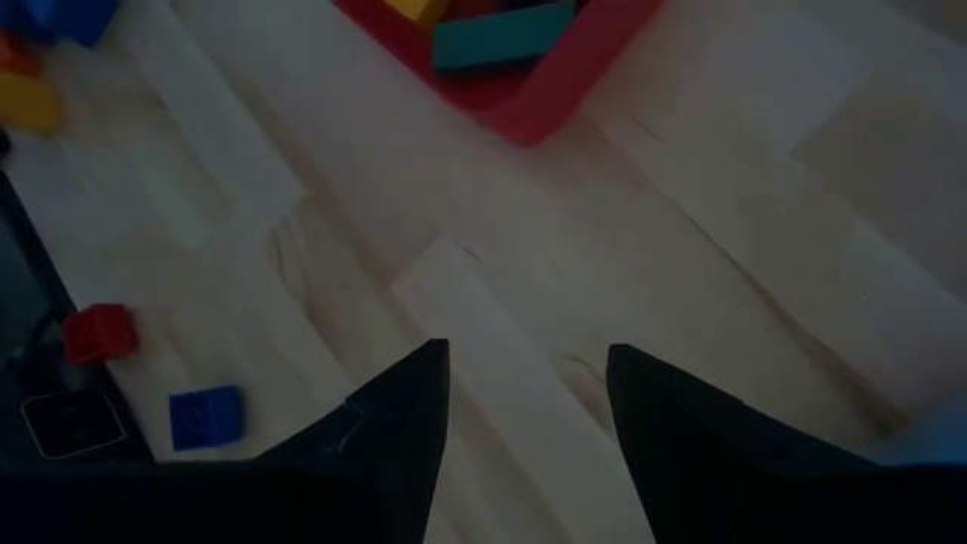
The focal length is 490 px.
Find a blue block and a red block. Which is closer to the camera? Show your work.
Blue block: pixel (206, 410), depth ~ 27.4 cm
Red block: pixel (98, 327), depth ~ 30.6 cm
Compare the depths: 27.4 < 30.6
Answer: blue block
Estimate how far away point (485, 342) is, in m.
0.25
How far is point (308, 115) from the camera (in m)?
0.29
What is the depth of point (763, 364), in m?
0.21
